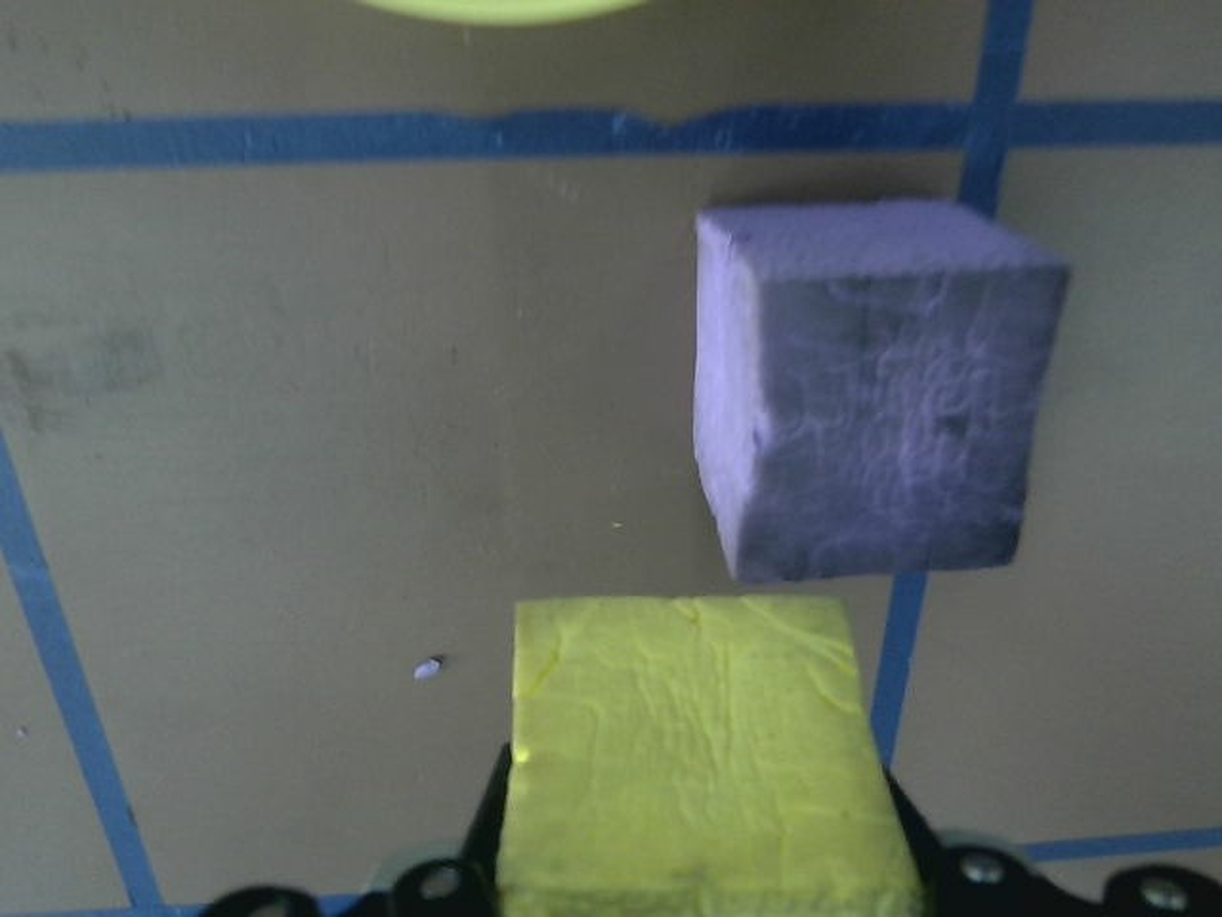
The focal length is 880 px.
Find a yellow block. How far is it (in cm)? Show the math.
Pixel: (697, 774)
Endpoints: (514, 756), (875, 756)
Apparent span = 875 - 514 = 361 px
Physical span ≈ 5.3 cm
Distance = focal length × physical span / apparent span = 880 × 5.3 / 361 = 12.9 cm
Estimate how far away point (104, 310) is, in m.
0.20
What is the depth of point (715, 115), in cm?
19.2
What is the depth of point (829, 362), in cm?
15.5
